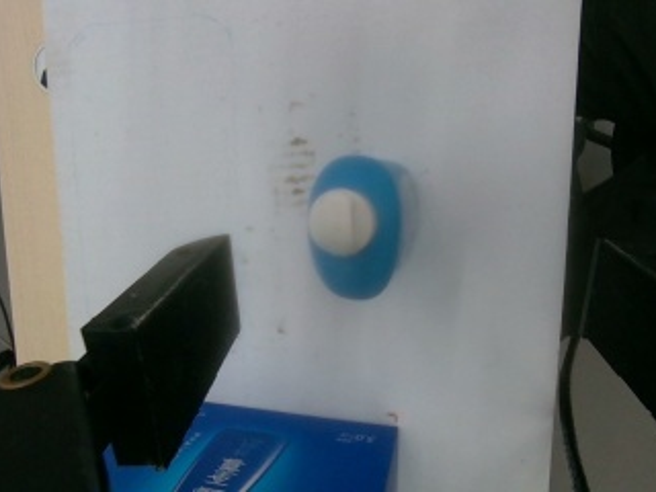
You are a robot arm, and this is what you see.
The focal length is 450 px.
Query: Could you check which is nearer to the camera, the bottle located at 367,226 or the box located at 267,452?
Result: the bottle
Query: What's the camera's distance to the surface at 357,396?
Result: 42.9 cm
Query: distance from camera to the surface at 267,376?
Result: 45.2 cm
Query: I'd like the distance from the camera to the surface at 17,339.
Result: 53.9 cm
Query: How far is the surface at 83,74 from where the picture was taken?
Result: 46.3 cm
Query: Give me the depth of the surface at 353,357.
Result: 42.5 cm
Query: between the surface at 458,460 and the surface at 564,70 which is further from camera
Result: the surface at 458,460
